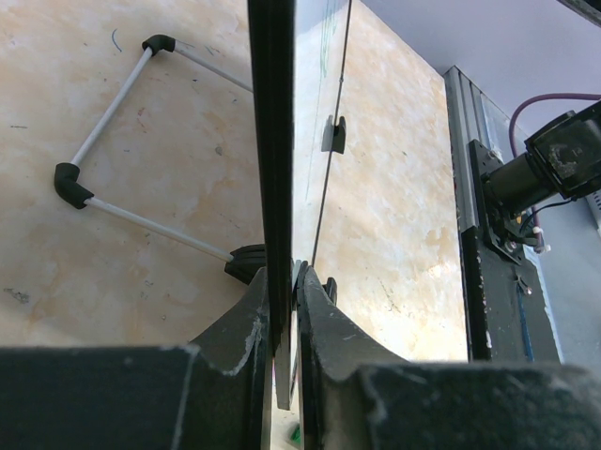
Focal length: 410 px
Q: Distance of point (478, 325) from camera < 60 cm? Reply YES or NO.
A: YES.
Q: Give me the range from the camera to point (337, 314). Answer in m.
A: About 0.106 m.
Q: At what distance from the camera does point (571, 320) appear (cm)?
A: About 50.9 cm.
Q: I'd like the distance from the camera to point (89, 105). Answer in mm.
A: About 236 mm.
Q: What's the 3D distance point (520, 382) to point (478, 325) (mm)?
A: About 383 mm.
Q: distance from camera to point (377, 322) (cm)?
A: About 30.1 cm.
